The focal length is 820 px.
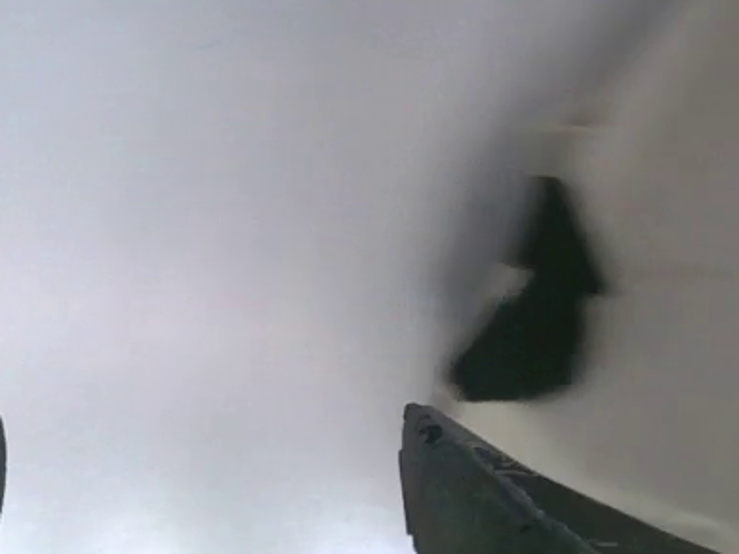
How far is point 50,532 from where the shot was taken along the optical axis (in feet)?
0.808

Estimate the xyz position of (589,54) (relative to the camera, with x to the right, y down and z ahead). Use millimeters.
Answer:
(62, -65, 260)

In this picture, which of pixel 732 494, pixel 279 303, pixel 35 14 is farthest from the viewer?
pixel 279 303

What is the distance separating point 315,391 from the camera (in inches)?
10.60

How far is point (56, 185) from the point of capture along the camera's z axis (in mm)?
204

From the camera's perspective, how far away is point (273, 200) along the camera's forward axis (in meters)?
0.234

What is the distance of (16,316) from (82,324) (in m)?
0.019

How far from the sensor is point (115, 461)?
0.246 metres

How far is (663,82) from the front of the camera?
0.800ft

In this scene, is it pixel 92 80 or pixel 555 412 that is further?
pixel 555 412

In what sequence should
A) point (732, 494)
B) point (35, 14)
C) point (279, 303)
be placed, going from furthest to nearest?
point (279, 303) → point (732, 494) → point (35, 14)

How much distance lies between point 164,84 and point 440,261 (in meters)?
0.106

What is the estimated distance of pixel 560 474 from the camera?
23.4 cm

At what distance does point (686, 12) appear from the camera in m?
0.259

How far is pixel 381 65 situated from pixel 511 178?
5.9 centimetres

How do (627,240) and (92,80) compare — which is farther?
(627,240)

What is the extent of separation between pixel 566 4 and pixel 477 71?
3.1cm

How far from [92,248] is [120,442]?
66 mm

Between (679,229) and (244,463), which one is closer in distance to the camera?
(679,229)

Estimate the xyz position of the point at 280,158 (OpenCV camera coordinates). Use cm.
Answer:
(-2.5, -3.3, 23.0)

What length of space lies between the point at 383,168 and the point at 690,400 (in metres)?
0.101

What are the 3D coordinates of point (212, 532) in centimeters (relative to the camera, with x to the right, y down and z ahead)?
(-5.4, 8.9, 27.5)

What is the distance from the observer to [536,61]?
0.253 meters
